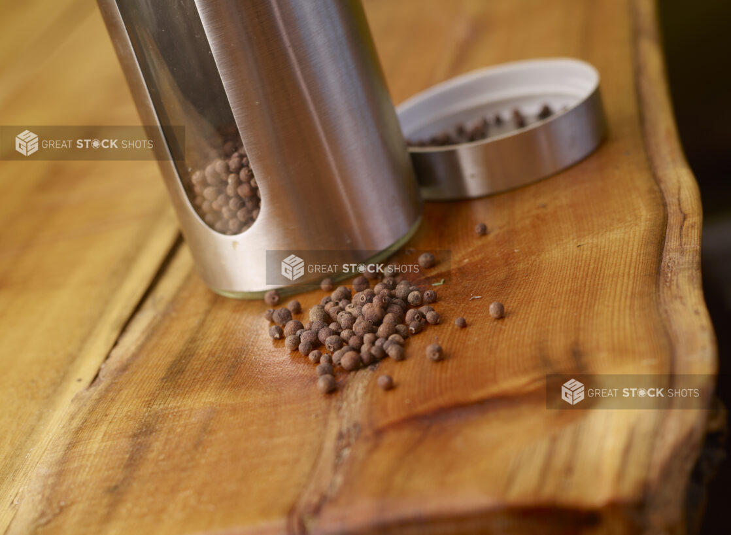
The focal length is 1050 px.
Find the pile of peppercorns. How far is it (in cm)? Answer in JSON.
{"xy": [357, 324], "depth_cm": 30.5}
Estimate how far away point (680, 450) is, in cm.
24.3
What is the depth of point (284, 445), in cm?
27.2
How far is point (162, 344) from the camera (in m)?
0.33
